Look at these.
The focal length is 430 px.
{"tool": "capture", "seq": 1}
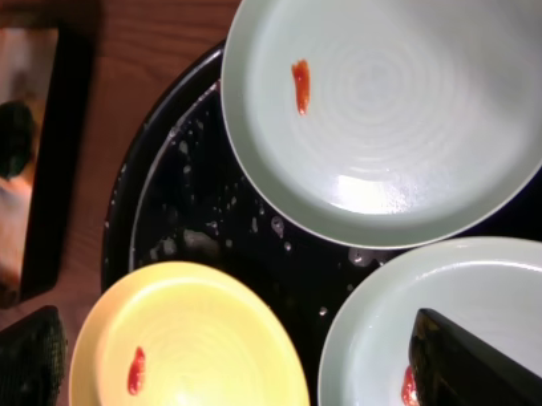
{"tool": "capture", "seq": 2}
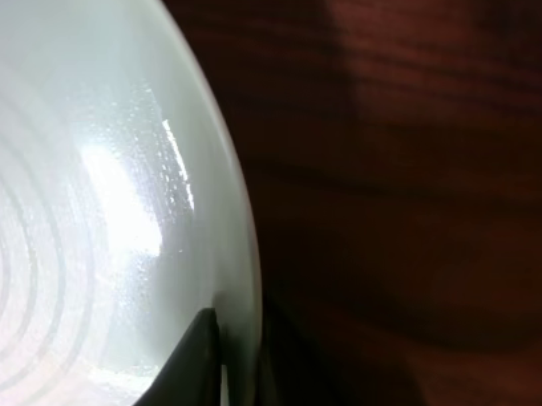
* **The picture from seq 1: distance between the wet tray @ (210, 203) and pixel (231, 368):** 0.12 meters
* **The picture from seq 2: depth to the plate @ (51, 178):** 0.11 meters
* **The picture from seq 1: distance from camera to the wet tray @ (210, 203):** 0.32 meters
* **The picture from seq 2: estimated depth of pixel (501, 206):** 0.12 meters
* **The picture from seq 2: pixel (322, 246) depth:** 0.12 meters
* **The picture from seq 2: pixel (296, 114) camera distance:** 0.12 meters
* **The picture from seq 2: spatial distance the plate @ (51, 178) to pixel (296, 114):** 0.07 meters
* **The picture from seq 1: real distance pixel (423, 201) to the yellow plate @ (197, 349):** 0.18 meters
